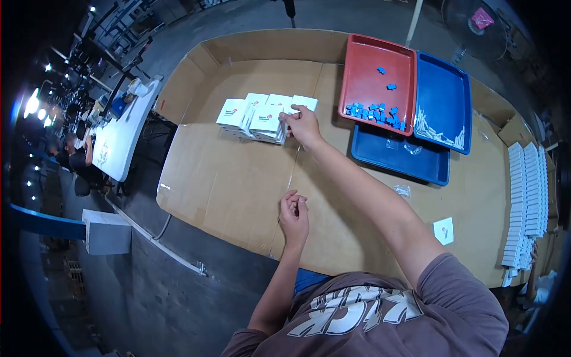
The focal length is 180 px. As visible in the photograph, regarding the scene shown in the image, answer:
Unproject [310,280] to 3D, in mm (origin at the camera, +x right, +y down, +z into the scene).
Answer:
(64, 307, 519)

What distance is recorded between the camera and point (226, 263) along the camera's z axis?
1.318 meters

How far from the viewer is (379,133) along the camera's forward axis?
538 mm

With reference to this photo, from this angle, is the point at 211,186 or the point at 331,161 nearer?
the point at 331,161

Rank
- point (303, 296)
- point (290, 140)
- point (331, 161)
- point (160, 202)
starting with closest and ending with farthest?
point (331, 161)
point (303, 296)
point (290, 140)
point (160, 202)

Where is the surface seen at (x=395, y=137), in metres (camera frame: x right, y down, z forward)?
(0.348, -0.153, 0.526)

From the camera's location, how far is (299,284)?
0.535 metres

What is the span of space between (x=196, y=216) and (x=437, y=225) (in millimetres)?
829

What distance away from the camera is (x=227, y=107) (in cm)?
48.8

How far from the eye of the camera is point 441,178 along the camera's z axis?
431mm

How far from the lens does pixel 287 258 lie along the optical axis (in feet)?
1.481

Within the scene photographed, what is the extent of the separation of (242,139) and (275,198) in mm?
246

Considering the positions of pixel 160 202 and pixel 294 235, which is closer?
pixel 294 235

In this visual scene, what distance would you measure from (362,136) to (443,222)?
40.0 cm

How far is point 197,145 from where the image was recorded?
25.76 inches

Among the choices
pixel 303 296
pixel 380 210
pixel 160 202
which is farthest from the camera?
pixel 160 202

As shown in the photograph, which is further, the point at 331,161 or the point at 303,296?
the point at 303,296

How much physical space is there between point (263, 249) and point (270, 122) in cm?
38.2

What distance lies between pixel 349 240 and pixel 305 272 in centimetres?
16.6

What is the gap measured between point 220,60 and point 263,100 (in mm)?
411

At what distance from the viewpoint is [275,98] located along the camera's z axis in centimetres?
59.0

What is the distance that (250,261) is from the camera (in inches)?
51.28

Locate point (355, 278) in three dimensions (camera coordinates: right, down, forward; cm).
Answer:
(15.9, 23.1, 38.5)
